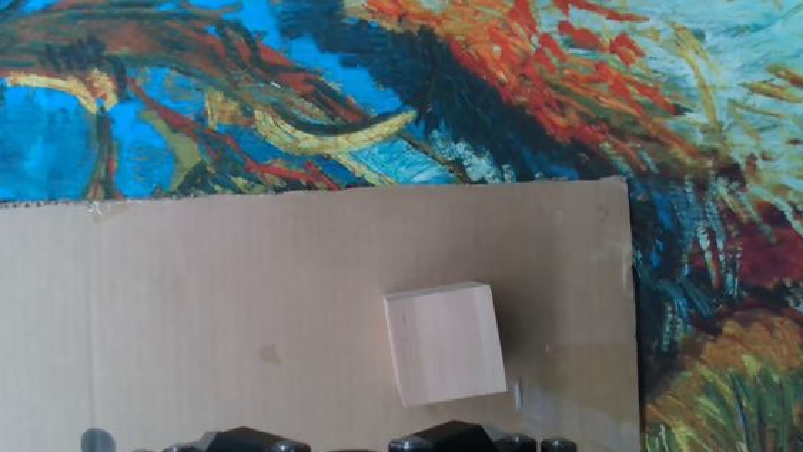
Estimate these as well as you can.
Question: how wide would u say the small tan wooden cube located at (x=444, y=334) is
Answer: My estimate is 2.3 inches.

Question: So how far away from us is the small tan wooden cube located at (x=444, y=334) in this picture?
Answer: Its depth is about 14.2 inches.

